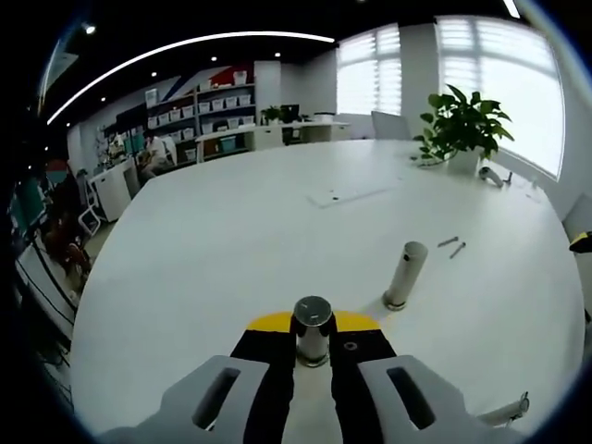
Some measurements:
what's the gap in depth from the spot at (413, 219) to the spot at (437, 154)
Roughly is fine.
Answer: 23 centimeters
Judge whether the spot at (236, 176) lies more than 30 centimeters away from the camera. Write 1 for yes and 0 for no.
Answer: 1
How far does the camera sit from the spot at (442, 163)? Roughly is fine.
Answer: 67 centimeters
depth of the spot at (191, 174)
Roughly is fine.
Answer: 56 centimeters
